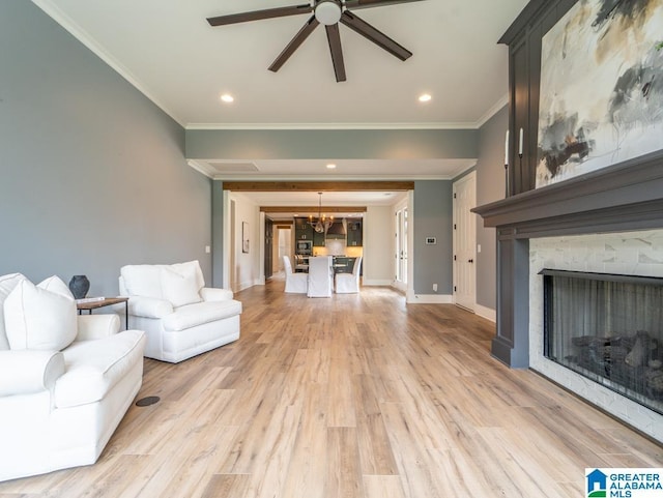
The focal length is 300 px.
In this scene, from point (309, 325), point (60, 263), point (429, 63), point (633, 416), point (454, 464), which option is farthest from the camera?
point (309, 325)

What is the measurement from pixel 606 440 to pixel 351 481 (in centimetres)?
142

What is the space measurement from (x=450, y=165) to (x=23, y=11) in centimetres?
532

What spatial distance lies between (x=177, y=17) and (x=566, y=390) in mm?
4317

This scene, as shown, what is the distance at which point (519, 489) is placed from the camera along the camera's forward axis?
1.28m

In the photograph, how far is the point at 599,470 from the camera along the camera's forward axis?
1353mm

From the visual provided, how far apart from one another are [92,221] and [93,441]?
231cm

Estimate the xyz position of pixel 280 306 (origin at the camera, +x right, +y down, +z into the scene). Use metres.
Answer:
(-0.97, 1.10, 5.62)

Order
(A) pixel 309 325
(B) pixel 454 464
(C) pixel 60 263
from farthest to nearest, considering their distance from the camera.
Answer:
(A) pixel 309 325, (C) pixel 60 263, (B) pixel 454 464

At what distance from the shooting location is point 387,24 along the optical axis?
263cm

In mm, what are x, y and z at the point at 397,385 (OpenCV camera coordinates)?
(505, 1049, 2273)

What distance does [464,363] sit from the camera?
271cm

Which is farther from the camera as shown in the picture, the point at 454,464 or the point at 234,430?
the point at 234,430

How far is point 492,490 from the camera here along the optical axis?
1.27 meters

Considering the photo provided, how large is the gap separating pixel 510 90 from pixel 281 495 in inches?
141

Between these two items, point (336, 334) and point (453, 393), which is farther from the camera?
point (336, 334)

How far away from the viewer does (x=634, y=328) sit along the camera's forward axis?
174 centimetres

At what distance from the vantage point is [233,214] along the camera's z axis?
22.9 feet

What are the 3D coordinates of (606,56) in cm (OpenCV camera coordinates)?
(166, -117, 179)

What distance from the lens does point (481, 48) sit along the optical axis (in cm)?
295

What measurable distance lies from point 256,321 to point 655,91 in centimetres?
442

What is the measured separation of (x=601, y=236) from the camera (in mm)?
1955

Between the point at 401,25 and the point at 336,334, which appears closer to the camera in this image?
the point at 401,25
